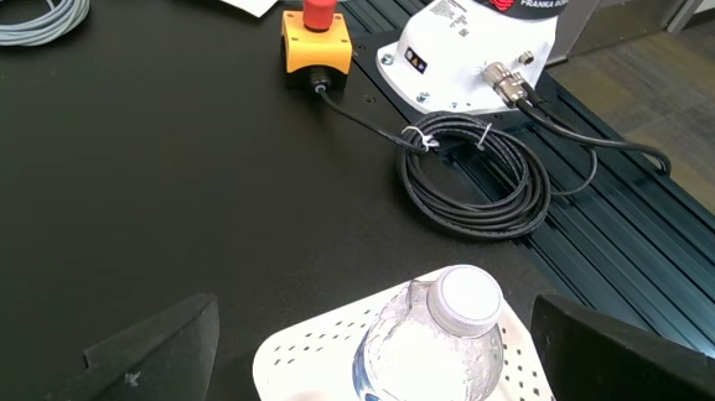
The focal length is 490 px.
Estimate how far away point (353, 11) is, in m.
0.69
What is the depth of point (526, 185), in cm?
49.5
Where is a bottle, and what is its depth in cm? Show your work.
Pixel: (426, 365)
Opposite edges: (388, 303), (484, 398)
Size in pixels = sqrt((484 - 388)**2 + (398 - 303)**2) = 135 px
True size ~ 6.1 cm
Depth = focal length * true size / size in pixels = 490 * 6.1 / 135 = 22.1 cm
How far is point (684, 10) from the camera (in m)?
2.60
